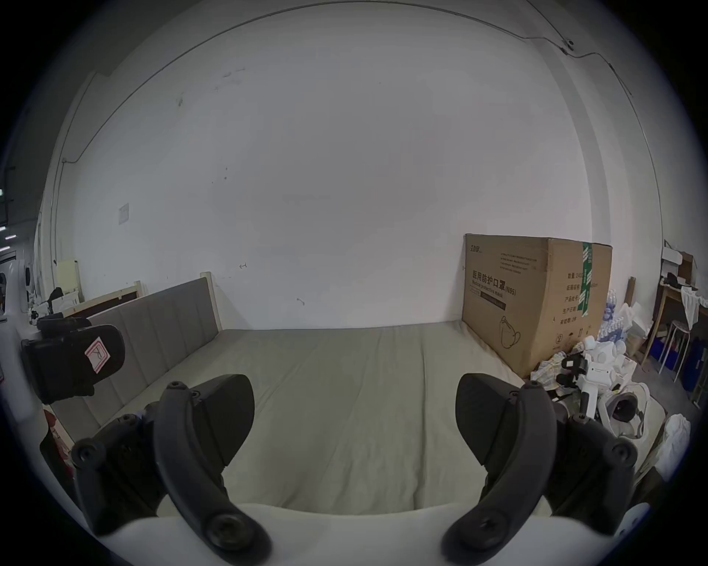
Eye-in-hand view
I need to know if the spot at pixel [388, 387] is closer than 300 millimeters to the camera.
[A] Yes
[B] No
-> B
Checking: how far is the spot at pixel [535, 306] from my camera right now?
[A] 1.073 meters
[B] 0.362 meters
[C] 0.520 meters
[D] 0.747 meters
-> C
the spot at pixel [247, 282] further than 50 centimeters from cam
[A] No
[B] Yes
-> B
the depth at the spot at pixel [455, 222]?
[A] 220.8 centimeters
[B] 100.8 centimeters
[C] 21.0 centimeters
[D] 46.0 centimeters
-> B
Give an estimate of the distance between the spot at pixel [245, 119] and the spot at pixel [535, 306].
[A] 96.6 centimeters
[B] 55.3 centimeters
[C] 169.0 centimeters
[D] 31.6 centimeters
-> C
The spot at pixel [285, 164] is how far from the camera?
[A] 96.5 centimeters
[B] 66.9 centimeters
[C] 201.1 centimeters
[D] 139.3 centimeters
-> A
